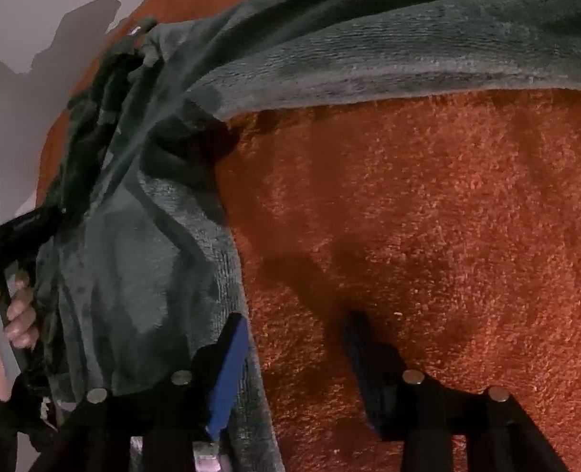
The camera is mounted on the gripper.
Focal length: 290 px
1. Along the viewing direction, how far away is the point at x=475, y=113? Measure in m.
0.091 meters.
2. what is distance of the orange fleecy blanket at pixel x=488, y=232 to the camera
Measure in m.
0.084 meters.
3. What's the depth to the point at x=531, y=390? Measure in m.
0.065 meters.
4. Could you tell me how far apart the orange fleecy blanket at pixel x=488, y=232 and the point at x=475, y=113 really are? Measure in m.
0.047 meters.
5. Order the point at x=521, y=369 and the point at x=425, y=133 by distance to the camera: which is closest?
The point at x=521, y=369.
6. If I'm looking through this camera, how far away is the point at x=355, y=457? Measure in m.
0.088 meters.
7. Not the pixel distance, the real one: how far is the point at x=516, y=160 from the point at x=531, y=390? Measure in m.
0.082 meters.
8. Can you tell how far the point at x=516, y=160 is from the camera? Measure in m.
0.081 meters.
